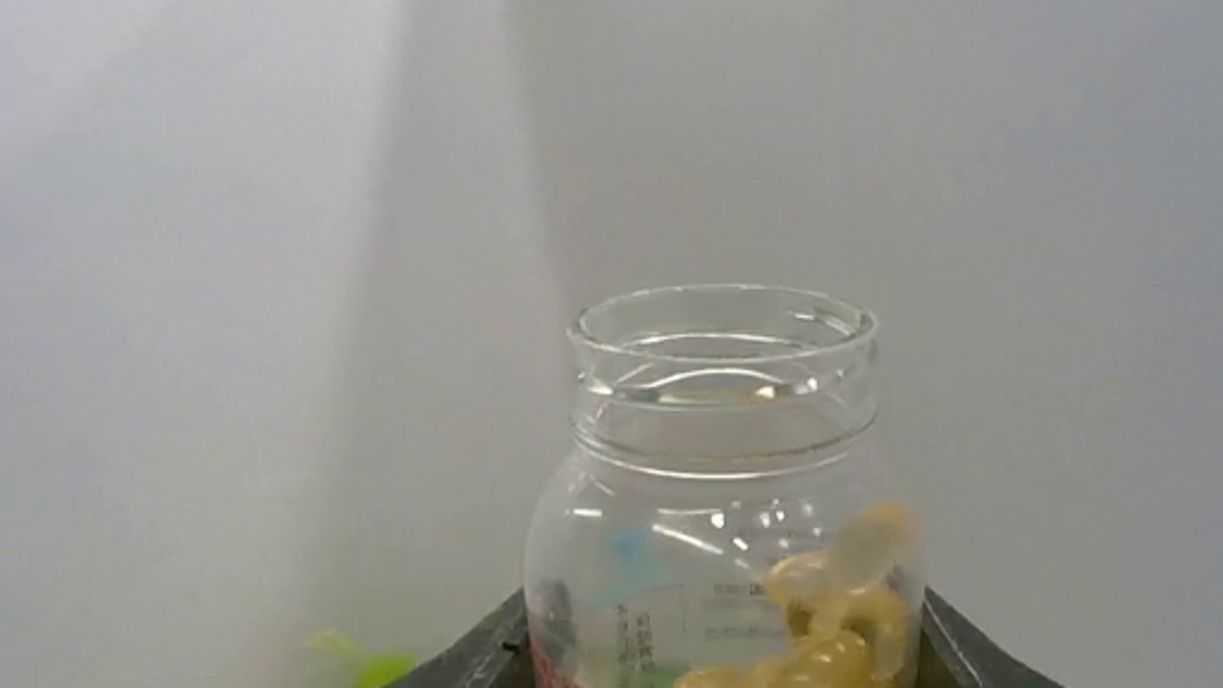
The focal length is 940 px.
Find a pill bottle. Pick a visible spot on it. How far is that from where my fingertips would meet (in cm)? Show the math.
Where the fingertips would meet: at (732, 602), depth ≈ 14.9 cm
Pill bottle: at (722, 579), depth ≈ 10.0 cm
Ahead = object depth - fingertip depth = 10.0 - 14.9 = -4.9 cm
Right of the fingertips ≈ -0.1 cm
Down from the fingertips ≈ -0.9 cm
Distance = √(ahead² + right² + down²) = √((-4.9)² + (-0.1)² + (-0.9)²) = 5.0 cm
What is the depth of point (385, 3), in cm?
62.7
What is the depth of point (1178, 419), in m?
0.58
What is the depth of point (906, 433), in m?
0.70
